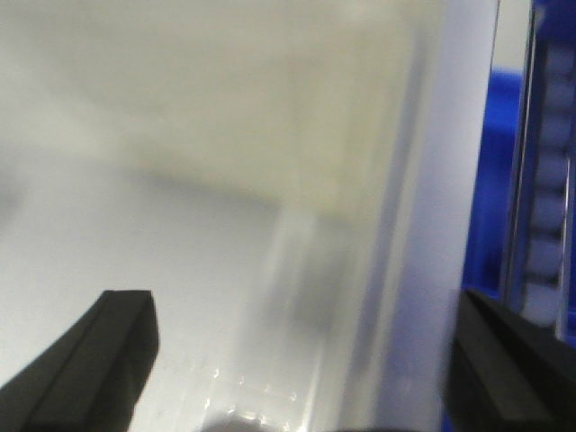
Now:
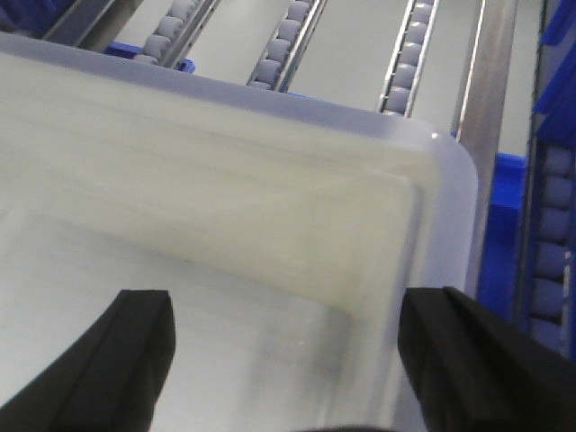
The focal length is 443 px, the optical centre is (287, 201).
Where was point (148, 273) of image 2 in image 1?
[133, 209]
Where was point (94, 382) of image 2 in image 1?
on the gripper
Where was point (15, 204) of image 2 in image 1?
out of view
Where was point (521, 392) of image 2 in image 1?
on the gripper
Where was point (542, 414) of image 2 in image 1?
on the gripper
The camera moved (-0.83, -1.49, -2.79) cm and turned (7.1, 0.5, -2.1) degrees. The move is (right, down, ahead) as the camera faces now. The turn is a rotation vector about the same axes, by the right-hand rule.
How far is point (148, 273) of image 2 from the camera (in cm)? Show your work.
In image 1: (133, 209)
Lens distortion: small
Without the rotation = (133, 209) rotated by (-7.1, -0.5, 2.1) degrees = (126, 259)
Parallax in x = 126 − 148 = -22 px
Pixels from centre = 126 − 287 = -161 px
Depth = (focal length × move right − pixels from centre × move ahead) ÷ parallax = (443 × (-0.83) − (-161) × (-2.79)) ÷ (-22) = (-367.69 − 449.19) ÷ (-22) = -816.88 ÷ (-22) = 37.1 cm
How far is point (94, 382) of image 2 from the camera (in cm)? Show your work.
In image 1: it moves with the camera, so can't triangulate
Depth by eye ≈ 8.0 cm
